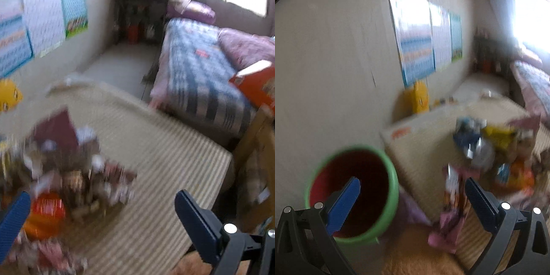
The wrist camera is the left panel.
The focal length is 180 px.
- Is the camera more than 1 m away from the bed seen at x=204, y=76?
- no
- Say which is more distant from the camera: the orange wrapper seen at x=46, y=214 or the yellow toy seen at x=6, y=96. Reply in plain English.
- From the camera's viewpoint, the farther of the orange wrapper seen at x=46, y=214 and the yellow toy seen at x=6, y=96 is the yellow toy.
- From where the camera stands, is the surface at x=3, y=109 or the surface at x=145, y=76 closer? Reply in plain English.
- The surface at x=3, y=109 and the surface at x=145, y=76 differ in depth, and the closer of them is the surface at x=3, y=109.
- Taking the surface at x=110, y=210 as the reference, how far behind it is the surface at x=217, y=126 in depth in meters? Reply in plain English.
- The surface at x=217, y=126 is more remote from the camera than the surface at x=110, y=210 by 0.188 m.
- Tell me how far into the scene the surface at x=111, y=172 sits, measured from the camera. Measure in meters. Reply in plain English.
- The camera is separated from the surface at x=111, y=172 by 0.233 m.
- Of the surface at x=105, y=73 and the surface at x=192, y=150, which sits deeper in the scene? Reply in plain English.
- When the surface at x=105, y=73 and the surface at x=192, y=150 are compared by camera distance, the farther is the surface at x=105, y=73.
